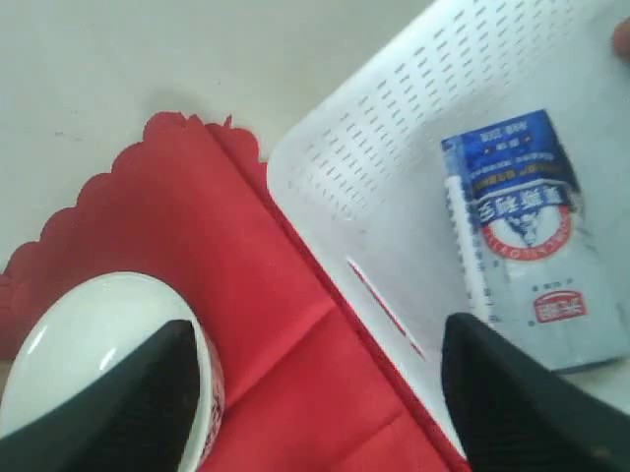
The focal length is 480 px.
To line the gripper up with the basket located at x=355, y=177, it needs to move 2.2 centimeters right.
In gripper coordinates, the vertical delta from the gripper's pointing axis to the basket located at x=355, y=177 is 0.6 centimeters up.
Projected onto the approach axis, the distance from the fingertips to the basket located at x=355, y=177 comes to 13.7 centimeters.
